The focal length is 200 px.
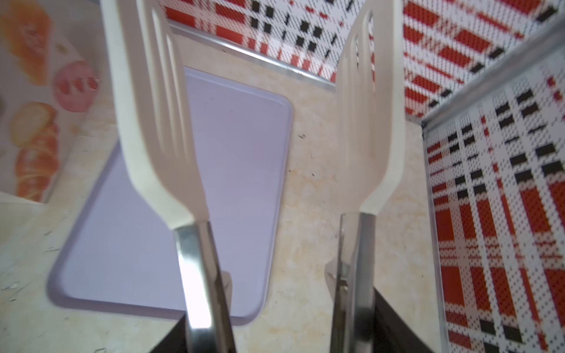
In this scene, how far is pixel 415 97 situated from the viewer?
0.493m

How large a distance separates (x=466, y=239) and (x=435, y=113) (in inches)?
11.41

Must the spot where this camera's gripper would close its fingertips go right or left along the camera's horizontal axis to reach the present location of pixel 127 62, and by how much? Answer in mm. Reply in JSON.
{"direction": "left", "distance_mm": 42}

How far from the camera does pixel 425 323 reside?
0.333 m

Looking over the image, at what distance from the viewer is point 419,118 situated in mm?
532

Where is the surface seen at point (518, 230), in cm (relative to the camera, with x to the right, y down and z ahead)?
(38.1, 9.0, 32.5)

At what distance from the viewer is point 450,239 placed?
0.425m

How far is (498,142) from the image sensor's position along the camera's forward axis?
1.257 feet

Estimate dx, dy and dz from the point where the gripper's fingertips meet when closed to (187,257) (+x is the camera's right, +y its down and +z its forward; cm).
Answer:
(-2.7, -2.8, -3.9)

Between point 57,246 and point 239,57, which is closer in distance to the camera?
point 57,246

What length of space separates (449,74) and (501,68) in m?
0.080

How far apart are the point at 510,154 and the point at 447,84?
187 millimetres

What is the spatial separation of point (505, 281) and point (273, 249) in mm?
383

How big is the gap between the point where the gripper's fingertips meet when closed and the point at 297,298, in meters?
0.244

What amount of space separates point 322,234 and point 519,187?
1.128ft

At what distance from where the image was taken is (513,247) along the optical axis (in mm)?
326

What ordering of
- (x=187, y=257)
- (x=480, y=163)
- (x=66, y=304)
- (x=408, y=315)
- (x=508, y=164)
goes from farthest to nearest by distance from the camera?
(x=480, y=163)
(x=508, y=164)
(x=408, y=315)
(x=66, y=304)
(x=187, y=257)

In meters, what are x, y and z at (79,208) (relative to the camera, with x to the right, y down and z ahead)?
(-0.290, 0.048, 0.277)

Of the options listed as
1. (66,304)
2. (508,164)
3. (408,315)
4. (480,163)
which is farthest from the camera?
(480,163)

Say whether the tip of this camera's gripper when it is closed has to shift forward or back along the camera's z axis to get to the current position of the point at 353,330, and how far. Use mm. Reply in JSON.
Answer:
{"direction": "back", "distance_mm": 33}

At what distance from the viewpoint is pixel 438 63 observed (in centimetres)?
42.2

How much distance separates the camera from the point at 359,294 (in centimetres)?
6.5

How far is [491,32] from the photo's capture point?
0.355 m

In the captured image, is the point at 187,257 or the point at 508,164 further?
the point at 508,164

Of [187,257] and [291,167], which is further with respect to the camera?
[291,167]

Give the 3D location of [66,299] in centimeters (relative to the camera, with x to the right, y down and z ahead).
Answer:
(-26.8, 14.4, 24.1)

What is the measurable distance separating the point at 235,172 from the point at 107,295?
8.73 inches
